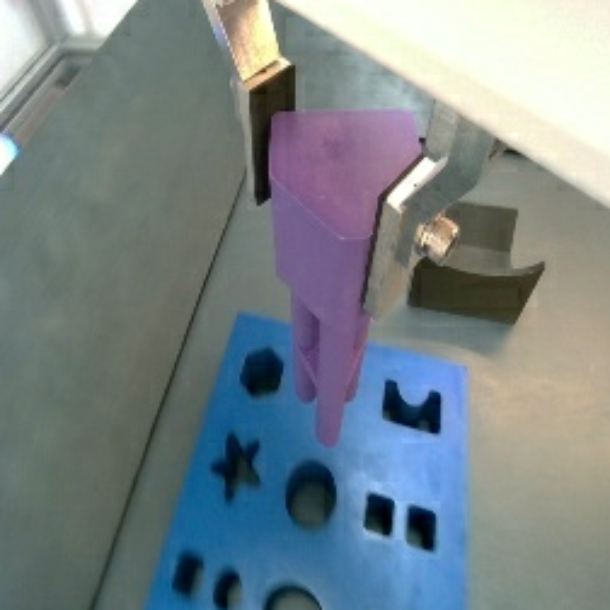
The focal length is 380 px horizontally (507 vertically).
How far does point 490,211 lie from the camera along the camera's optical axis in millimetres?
456

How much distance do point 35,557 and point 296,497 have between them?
0.217 m

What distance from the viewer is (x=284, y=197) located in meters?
0.143

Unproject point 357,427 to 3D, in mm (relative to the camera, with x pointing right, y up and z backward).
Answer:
(46, -81, -333)

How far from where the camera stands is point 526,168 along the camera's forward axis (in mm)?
540

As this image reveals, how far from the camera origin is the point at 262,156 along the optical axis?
0.527ft

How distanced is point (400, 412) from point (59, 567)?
0.313 m

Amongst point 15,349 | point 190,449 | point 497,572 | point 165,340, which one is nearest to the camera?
point 15,349

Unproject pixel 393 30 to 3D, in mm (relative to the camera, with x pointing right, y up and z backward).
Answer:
(17, 39, -72)

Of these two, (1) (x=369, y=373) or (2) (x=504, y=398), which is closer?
(1) (x=369, y=373)

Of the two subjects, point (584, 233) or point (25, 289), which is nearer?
point (25, 289)

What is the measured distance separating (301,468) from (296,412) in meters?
0.037

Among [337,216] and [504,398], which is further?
[504,398]

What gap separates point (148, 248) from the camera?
0.411 m

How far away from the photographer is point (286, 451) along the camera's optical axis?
1.071 feet

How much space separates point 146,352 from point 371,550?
0.266 meters

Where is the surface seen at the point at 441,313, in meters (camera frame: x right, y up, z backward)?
(0.158, -0.007, -0.441)

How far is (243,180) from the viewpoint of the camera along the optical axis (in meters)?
0.567

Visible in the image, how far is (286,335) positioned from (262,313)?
8.2cm

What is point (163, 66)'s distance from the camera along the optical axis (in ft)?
1.468

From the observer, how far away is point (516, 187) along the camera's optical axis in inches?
20.64

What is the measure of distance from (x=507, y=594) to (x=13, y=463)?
0.411 metres

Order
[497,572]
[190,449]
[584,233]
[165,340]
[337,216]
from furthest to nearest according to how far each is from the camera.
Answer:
[584,233] → [165,340] → [190,449] → [497,572] → [337,216]
